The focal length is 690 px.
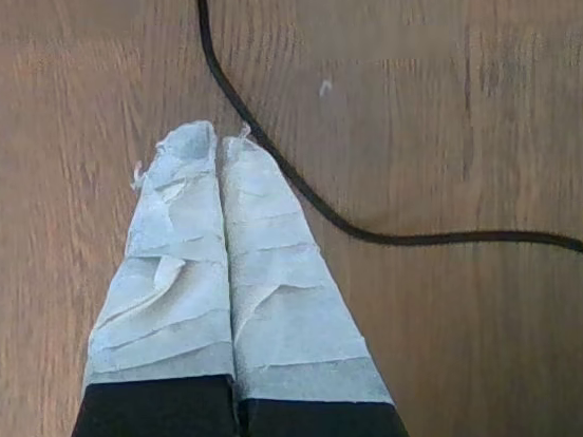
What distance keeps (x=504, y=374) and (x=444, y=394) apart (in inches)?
2.10

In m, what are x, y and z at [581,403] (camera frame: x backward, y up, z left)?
(-0.653, -0.156, -0.239)

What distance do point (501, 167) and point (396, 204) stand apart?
0.092 meters

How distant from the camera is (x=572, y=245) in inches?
24.71

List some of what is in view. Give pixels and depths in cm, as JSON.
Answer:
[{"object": "wood floor", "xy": [526, 53], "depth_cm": 61.8}]

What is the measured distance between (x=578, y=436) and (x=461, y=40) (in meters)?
0.352

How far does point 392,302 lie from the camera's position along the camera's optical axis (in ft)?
2.033

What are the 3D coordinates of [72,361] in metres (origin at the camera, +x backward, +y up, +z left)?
(-0.582, -0.126, 0.191)

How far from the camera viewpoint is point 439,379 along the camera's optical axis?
0.632 metres

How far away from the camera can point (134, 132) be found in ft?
1.878

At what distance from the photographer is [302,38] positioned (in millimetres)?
588

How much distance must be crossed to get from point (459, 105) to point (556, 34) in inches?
3.87

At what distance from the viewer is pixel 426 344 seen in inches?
24.71

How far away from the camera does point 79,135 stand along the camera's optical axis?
1.855 feet

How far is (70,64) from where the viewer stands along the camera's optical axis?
559 millimetres
